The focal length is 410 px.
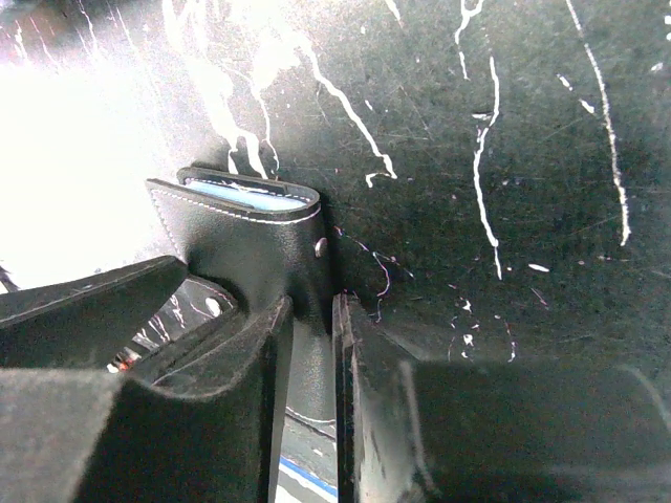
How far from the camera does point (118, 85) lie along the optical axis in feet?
0.54

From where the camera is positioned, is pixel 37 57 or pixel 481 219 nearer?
pixel 481 219

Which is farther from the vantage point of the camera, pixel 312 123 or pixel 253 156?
pixel 253 156

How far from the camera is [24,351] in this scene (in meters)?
0.12

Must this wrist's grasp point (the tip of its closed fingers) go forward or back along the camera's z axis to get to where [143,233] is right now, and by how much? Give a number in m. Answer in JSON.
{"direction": "forward", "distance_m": 0.078}

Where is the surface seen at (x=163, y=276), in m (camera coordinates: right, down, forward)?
(-0.068, 0.008, 0.162)

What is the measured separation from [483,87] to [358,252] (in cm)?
6.5

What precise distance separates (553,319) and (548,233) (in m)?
0.03

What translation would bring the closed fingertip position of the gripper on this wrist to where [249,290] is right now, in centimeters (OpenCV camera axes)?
(-2.6, -0.3, 1.2)

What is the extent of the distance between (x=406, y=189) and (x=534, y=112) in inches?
1.46

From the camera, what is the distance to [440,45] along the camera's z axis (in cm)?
8.7

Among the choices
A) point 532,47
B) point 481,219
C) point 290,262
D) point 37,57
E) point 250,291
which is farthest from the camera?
point 37,57

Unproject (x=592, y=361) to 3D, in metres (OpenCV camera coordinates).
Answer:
(0.067, 0.027, 0.106)

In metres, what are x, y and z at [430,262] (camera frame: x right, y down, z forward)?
(0.027, 0.002, 0.120)

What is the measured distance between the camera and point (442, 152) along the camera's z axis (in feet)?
0.33

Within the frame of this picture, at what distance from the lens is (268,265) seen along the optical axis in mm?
143

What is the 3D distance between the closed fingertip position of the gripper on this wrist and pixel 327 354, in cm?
2.6

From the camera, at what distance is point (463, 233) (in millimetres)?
108

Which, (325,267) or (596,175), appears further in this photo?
(325,267)

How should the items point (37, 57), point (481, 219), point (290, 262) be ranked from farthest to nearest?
1. point (37, 57)
2. point (290, 262)
3. point (481, 219)

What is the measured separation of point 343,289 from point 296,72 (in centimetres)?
7.5

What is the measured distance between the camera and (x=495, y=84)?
0.09 m

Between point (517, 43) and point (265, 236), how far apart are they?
8.8 cm

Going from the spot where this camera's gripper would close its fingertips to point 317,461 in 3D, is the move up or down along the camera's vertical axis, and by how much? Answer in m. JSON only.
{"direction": "down", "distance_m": 0.118}

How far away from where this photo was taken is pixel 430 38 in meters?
0.09

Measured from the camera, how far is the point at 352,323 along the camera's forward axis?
0.362 feet

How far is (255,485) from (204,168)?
120 mm
